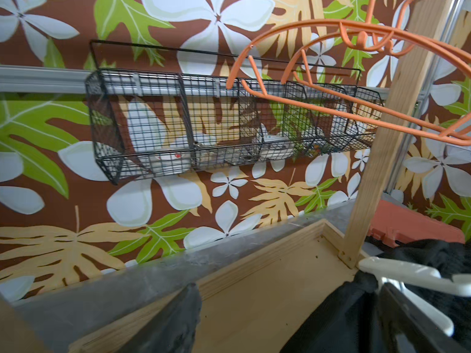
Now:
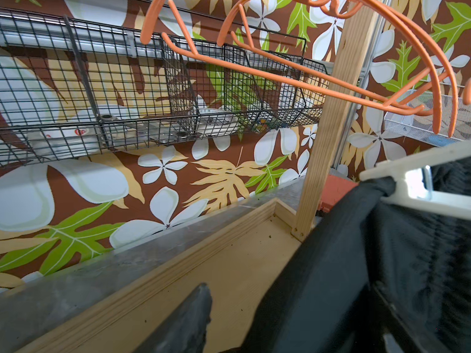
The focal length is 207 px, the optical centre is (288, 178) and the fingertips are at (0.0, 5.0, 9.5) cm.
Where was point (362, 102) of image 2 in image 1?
[416, 133]
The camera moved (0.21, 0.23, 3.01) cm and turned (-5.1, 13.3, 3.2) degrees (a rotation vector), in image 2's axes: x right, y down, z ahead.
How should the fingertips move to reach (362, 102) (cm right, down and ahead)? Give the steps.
Match in image 1: (416, 133)
Lens distortion: small, but non-square pixels can throw off triangulation
Estimated depth ≈ 25.5 cm
Right of the camera ≈ 9.1 cm
Down from the camera ≈ -8.8 cm
Offset = (right, down, depth) - fingertips = (9.1, -8.8, 25.5) - (0.0, 5.0, 9.5) = (9.1, -13.8, 16.0) cm
Is that point where the fingertips would close? no
